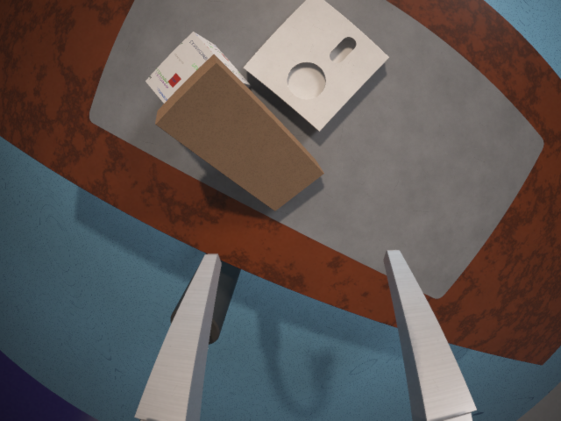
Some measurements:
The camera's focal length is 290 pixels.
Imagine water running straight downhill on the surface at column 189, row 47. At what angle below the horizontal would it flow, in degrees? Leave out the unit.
0

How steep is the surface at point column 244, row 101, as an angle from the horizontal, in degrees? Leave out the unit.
32

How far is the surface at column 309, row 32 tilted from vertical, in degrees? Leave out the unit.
90

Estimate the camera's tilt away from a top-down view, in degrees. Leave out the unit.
21

